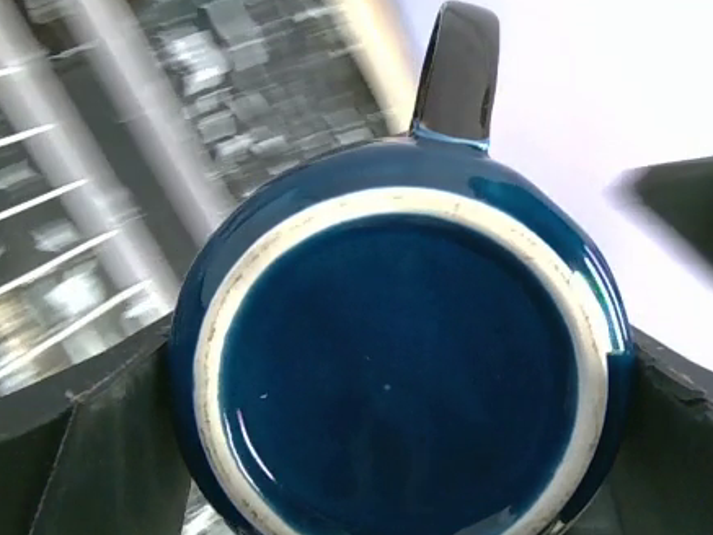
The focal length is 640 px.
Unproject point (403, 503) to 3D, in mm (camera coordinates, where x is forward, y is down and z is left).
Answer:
(111, 41, -8)

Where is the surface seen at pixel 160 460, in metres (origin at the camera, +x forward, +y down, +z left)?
(0.113, 0.033, 0.033)

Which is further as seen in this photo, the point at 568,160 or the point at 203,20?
the point at 568,160

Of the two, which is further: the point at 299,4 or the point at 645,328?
the point at 645,328

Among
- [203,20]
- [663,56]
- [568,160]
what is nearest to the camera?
[203,20]

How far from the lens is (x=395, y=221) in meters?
0.102

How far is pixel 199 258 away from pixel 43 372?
0.778 feet

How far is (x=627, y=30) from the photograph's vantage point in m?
0.608

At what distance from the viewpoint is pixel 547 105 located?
0.676 metres

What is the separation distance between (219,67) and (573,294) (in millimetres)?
409

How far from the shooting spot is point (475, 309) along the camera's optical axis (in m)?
0.105

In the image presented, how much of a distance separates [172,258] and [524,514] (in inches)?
12.27

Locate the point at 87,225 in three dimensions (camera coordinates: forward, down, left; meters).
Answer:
(0.345, -0.022, 0.140)

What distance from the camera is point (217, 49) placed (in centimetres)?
46.3

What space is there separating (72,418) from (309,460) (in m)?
0.040

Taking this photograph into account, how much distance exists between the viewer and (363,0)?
59.2 centimetres

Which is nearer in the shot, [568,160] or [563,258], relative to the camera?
[563,258]

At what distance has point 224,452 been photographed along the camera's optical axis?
0.110 m

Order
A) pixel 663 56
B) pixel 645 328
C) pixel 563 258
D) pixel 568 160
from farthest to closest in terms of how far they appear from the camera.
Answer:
pixel 645 328
pixel 568 160
pixel 663 56
pixel 563 258

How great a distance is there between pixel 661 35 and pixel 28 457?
0.671 meters

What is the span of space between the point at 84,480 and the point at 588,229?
27.77 inches

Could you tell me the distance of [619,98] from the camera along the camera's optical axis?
25.19 inches

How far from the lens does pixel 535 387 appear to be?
10.6 centimetres
